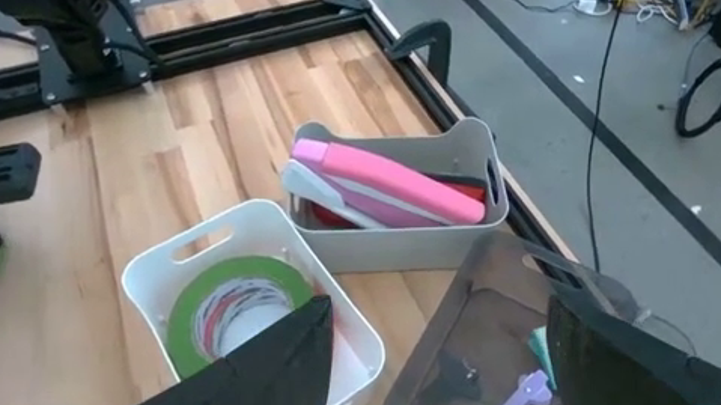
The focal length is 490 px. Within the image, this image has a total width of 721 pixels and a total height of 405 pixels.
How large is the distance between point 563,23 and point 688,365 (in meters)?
2.491

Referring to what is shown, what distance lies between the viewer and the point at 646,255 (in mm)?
1444

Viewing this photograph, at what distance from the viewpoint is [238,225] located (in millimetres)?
442

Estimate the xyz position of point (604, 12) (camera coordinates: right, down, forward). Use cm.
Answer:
(116.1, -90.2, 227.0)

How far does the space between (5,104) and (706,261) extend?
67.93 inches

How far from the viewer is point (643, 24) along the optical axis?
220.2cm

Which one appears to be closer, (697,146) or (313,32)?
(313,32)

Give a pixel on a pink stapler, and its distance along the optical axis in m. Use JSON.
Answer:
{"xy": [389, 184], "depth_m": 0.421}

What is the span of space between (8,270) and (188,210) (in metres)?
0.176

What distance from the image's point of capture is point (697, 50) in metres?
2.076

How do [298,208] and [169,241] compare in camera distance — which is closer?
[169,241]

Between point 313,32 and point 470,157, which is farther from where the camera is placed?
point 313,32

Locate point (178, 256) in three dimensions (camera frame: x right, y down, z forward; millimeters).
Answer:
(-178, 54, 493)

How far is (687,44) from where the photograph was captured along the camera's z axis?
210.2 cm

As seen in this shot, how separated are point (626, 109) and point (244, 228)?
6.110 feet

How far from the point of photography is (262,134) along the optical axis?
60.5 cm

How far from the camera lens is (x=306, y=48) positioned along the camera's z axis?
27.97 inches

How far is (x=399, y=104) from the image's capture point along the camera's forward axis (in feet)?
2.067
